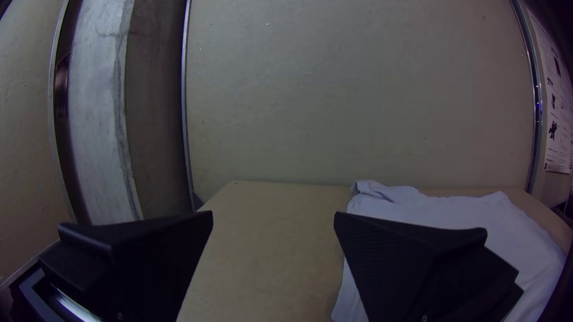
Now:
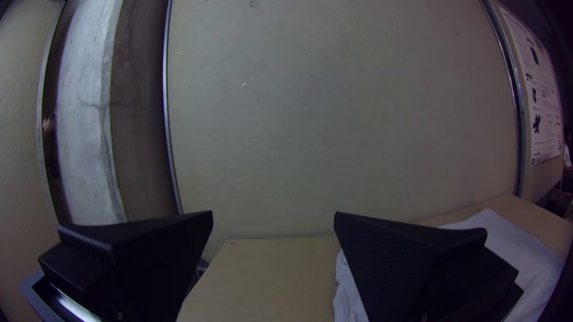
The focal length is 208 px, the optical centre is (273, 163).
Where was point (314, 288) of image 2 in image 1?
[322, 231]
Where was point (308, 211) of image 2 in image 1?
[320, 158]
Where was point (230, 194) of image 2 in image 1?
[241, 132]
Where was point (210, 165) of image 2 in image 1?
[224, 100]
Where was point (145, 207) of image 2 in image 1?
[150, 138]
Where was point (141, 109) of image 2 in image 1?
[159, 42]
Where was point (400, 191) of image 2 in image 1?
[417, 152]
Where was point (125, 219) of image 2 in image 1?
[126, 147]
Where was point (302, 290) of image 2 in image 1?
[308, 230]
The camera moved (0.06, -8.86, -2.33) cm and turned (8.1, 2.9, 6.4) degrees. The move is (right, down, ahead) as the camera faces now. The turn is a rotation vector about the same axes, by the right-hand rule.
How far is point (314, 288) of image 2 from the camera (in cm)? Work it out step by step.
Same point in image 1: (322, 231)
Lens distortion: too large to triangulate
Depth ≈ 33.1 cm
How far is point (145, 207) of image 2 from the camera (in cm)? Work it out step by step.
Same point in image 1: (150, 138)
Lens distortion: too large to triangulate
Depth ≈ 52.1 cm
